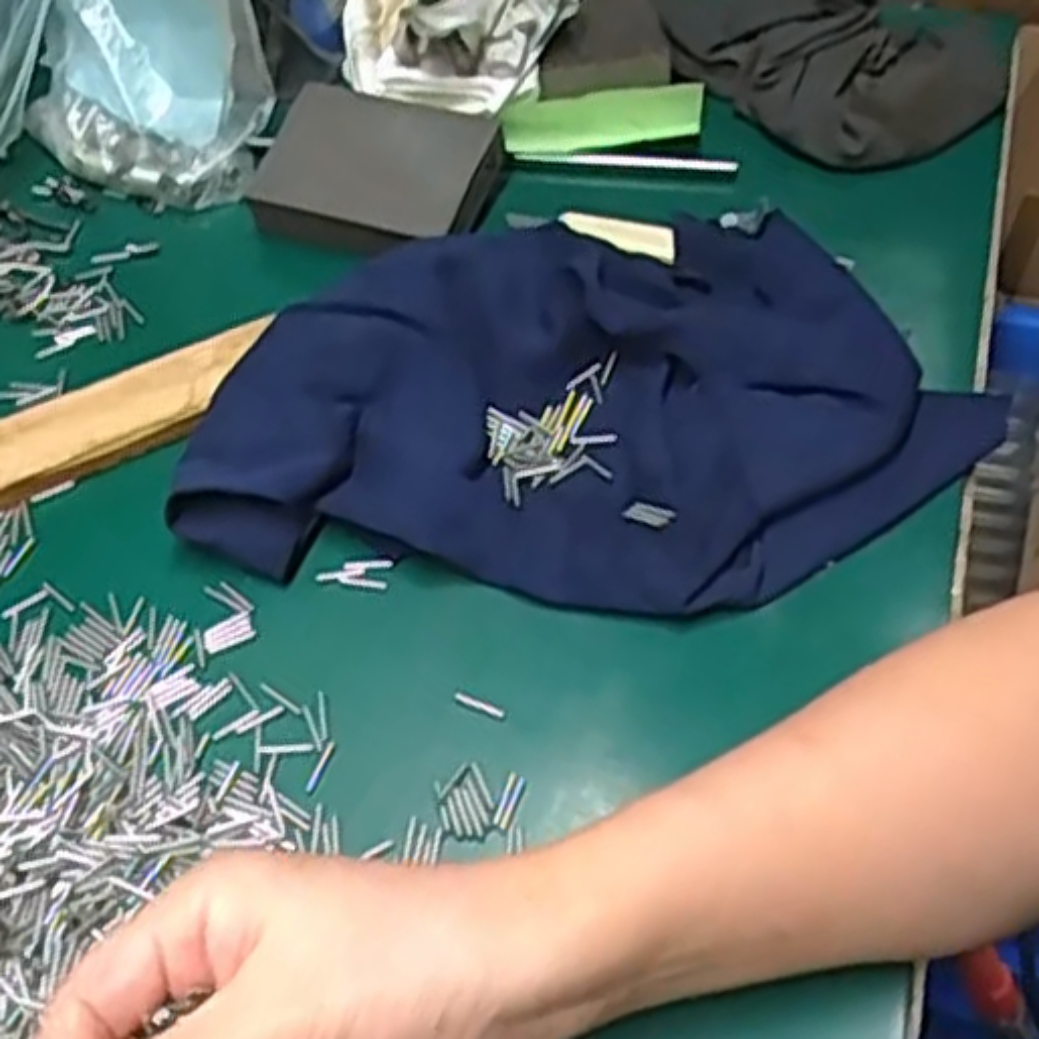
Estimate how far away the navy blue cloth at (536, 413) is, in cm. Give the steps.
Edge pixels: (188, 439), (1006, 403)
Actual span ~ 31.7 cm
Apparent span = sqrt((1006 - 188)**2 + (439 - 403)**2) = 819 px
Focal length ~ 1260 px
Depth = focal length * actual span / apparent span = 1260 * 31.7 / 819 = 48.8 cm
